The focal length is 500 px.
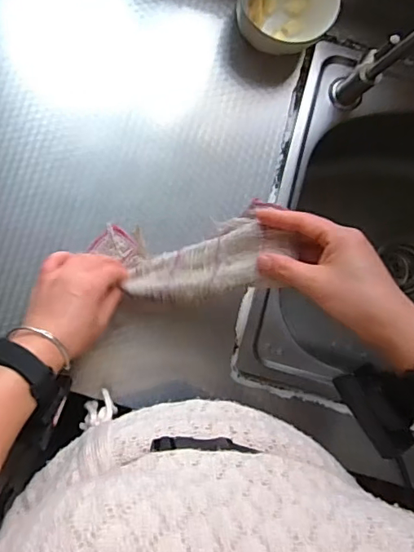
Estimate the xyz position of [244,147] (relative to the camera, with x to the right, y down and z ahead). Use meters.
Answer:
(0.042, -0.153, 0.592)

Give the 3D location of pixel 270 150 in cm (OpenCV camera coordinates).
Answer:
(7.3, -15.1, 59.8)

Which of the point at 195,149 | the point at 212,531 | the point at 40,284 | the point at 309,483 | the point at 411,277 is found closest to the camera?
the point at 212,531

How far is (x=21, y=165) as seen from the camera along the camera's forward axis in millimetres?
540

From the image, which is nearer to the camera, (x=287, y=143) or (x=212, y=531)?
(x=212, y=531)

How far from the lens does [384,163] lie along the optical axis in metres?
0.864

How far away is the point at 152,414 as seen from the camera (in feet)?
1.368

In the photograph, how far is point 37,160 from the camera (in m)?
0.543

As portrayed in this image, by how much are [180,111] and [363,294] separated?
1.026 feet

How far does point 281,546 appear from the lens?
251mm

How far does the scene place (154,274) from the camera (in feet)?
1.727

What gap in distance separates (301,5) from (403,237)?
43.7 cm

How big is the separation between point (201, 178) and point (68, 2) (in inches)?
10.42

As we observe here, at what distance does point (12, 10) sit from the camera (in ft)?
1.781

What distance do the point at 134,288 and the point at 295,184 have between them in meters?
0.234

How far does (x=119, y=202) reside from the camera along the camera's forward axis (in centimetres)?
55.7

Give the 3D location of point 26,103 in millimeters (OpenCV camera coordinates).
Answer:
(-210, -202, 542)

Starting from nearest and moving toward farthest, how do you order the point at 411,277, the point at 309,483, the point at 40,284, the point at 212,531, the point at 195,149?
the point at 212,531 → the point at 309,483 → the point at 40,284 → the point at 195,149 → the point at 411,277

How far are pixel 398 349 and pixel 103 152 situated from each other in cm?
36.0

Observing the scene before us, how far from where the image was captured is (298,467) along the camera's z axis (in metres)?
0.324

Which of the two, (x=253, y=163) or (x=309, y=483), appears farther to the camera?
(x=253, y=163)

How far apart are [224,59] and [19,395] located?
447 mm

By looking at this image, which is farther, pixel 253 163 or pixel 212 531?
pixel 253 163
